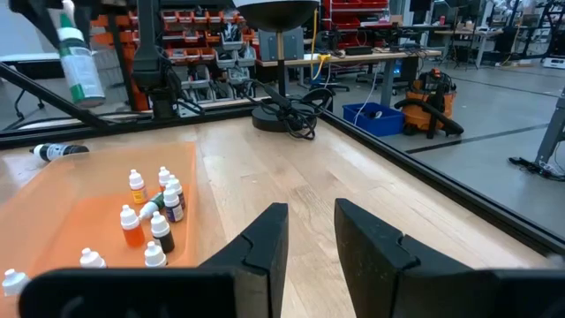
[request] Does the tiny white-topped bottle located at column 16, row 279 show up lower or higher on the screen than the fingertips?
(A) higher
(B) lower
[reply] B
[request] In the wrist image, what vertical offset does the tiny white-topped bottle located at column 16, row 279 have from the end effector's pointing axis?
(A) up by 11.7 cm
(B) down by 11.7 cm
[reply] B
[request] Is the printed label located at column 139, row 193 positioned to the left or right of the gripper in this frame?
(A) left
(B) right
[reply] A
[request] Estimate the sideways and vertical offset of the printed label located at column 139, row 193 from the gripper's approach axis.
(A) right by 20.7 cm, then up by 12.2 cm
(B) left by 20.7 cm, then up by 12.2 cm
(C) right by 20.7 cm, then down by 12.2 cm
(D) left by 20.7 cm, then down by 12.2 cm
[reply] D
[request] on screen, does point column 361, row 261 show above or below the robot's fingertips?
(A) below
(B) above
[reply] A
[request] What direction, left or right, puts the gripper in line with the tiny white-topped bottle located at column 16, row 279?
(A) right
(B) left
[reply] B
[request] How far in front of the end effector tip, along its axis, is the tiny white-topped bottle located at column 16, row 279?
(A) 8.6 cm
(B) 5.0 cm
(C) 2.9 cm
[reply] A
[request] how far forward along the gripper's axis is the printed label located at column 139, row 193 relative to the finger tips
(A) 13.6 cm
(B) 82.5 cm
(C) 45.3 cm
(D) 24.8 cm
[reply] D
